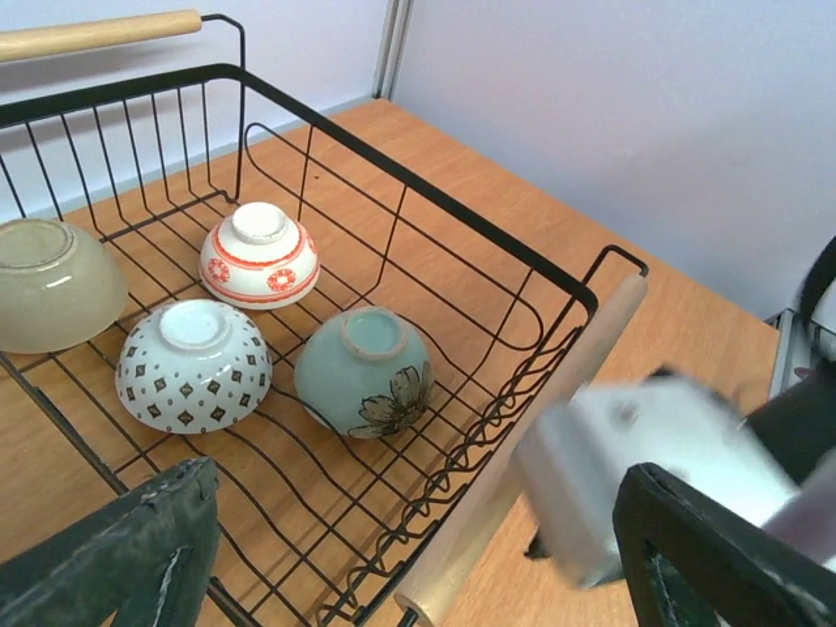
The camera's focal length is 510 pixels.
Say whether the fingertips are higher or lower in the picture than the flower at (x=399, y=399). Lower
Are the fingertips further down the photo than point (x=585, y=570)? No
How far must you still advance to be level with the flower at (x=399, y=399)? 26.1 cm
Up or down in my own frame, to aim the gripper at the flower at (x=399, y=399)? Down
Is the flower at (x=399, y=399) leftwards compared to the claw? Yes
